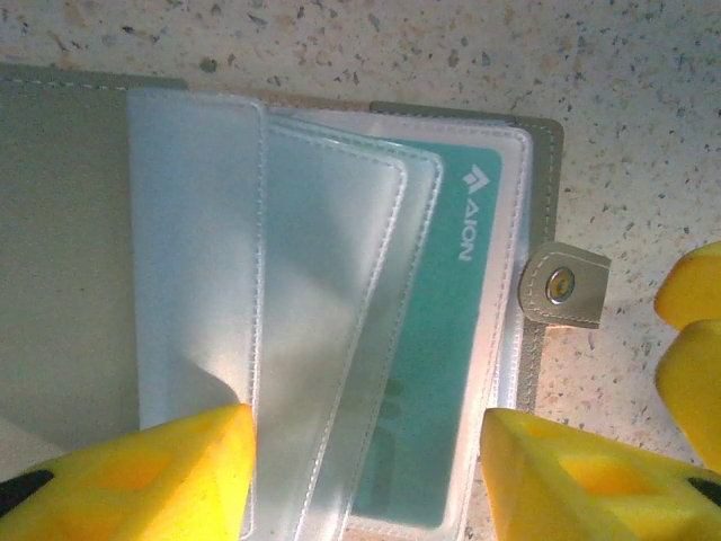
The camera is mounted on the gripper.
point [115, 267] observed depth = 9.9 cm
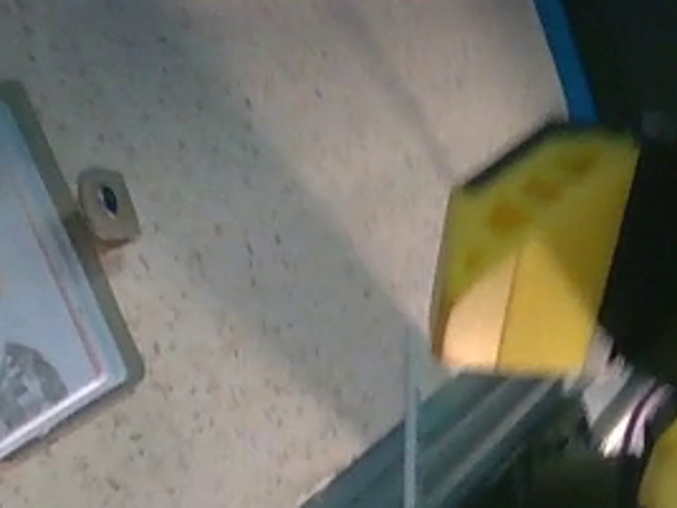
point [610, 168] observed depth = 20.9 cm
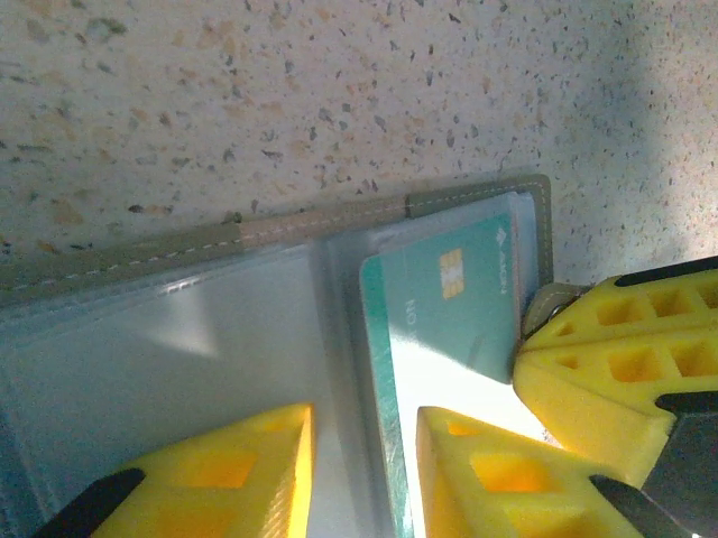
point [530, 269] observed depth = 13.7 cm
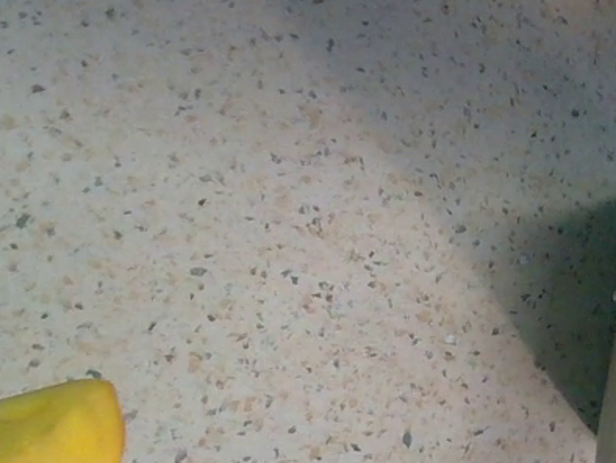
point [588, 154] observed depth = 23.0 cm
